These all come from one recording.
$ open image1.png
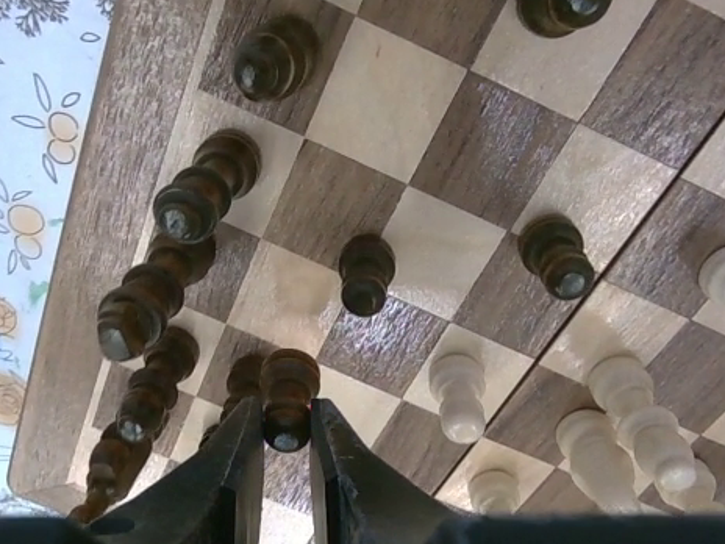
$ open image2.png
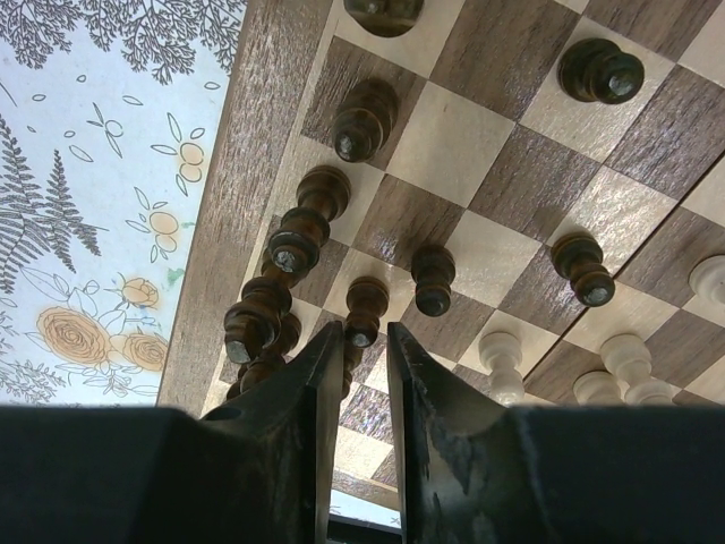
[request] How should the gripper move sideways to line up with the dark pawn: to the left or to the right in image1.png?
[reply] right
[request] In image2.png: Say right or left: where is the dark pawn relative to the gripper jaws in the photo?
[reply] right
